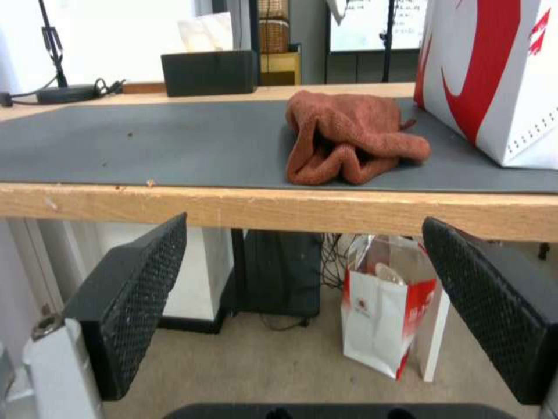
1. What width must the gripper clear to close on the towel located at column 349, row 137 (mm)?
76 millimeters
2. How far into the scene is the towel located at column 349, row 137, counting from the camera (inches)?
8.4 inches
